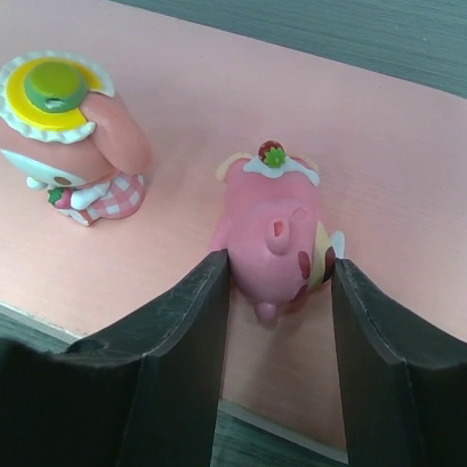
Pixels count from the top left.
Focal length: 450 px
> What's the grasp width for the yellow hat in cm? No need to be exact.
Approximately 3 centimetres.
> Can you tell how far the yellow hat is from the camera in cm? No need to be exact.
The camera is 13 centimetres from the yellow hat.
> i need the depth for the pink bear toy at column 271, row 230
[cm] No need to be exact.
Depth: 13 centimetres.
